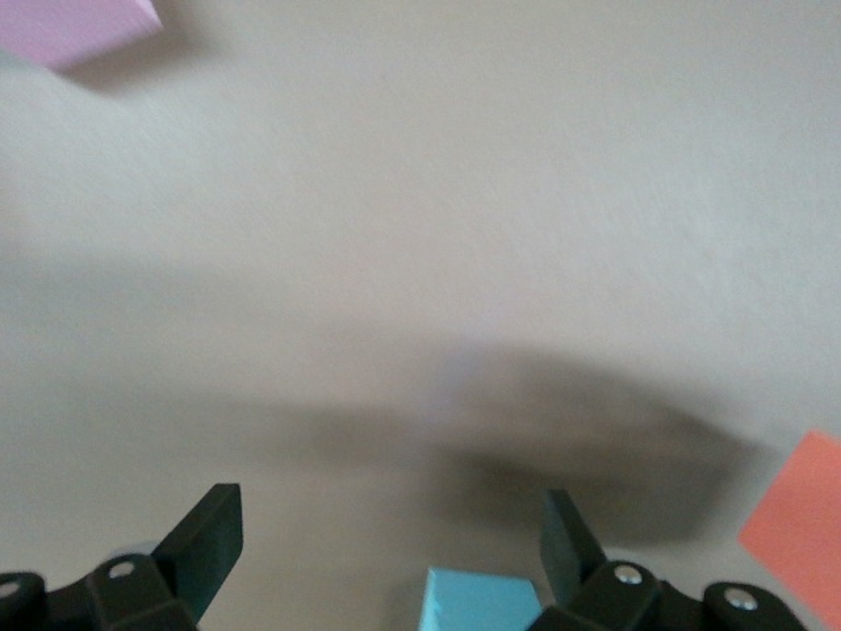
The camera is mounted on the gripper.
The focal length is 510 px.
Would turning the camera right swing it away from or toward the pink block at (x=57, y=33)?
away from
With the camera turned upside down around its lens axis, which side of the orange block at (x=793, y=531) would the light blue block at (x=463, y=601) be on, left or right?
right
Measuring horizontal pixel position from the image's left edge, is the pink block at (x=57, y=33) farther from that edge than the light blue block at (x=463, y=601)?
no
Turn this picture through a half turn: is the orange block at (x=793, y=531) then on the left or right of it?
left
